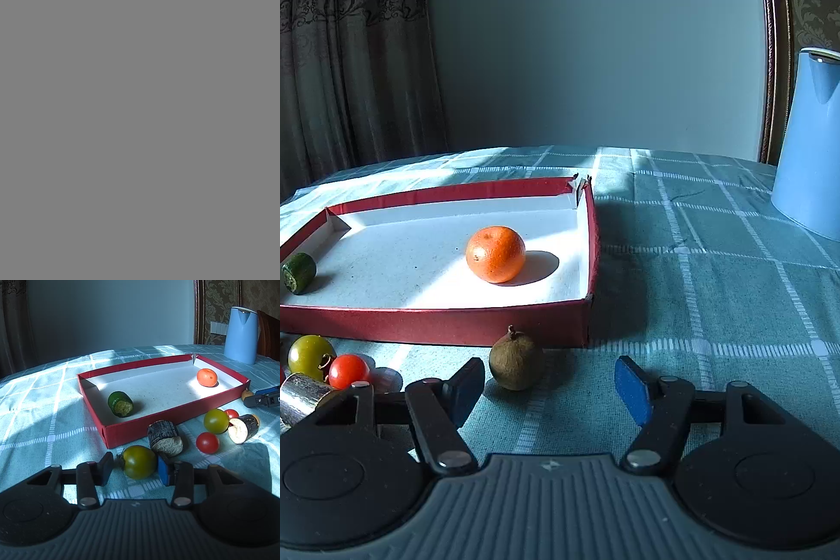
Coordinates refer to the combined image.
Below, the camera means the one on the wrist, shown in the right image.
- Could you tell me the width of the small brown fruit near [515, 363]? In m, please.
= 0.028
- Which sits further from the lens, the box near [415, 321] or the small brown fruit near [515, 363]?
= box
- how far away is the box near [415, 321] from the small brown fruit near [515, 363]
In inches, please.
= 2.7
